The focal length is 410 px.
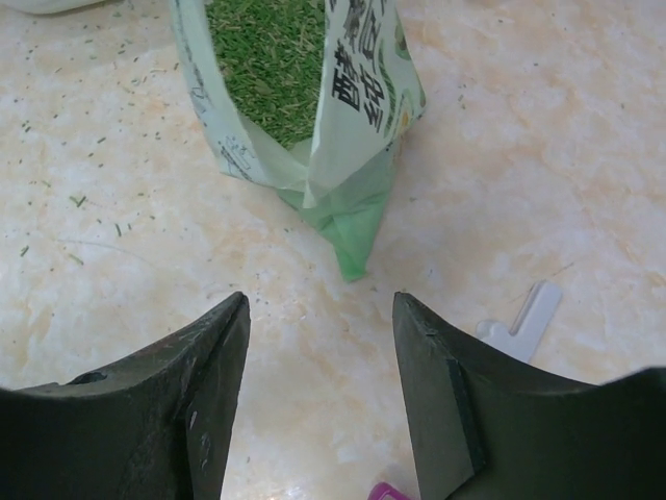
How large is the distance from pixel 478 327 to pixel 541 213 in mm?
118

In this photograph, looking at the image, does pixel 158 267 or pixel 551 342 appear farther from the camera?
pixel 158 267

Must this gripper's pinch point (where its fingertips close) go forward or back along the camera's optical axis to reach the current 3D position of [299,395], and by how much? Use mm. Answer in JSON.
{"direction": "forward", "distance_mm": 158}

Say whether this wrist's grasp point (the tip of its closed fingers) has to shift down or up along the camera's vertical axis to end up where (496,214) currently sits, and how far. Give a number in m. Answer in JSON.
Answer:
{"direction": "up", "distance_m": 0.054}

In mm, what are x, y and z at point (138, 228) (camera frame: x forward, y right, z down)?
(352, -168, -21)

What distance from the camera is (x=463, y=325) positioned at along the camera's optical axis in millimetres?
320

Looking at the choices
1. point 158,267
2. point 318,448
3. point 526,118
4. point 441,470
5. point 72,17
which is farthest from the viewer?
point 72,17

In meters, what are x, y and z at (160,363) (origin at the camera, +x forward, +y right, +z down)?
(0.086, -0.037, 0.023)

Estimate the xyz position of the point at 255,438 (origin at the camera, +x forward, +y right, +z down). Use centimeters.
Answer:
(29.8, -5.7, 13.6)

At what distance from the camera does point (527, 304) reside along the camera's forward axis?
321 millimetres

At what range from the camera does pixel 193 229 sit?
1.148ft

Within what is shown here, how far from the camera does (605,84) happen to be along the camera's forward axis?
15.13 inches

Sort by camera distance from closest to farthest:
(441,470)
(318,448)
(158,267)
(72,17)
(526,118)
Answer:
(441,470), (318,448), (158,267), (526,118), (72,17)

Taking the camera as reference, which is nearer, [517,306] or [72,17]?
[517,306]

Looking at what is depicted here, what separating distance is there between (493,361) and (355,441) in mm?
237

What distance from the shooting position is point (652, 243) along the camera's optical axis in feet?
1.102

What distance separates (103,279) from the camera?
33.9 cm

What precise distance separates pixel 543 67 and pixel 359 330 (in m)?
0.312

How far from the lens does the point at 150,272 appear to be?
13.37 inches

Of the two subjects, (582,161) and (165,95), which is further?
(165,95)

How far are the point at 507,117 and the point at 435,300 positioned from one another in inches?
7.45

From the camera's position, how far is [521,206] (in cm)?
34.9

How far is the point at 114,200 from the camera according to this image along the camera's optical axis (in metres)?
0.361

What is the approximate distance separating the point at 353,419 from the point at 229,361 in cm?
20.7

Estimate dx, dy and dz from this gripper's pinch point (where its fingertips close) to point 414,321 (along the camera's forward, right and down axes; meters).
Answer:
(-0.031, 0.027, -0.001)

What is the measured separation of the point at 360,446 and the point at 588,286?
0.722ft

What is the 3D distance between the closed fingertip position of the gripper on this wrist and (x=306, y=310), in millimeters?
180
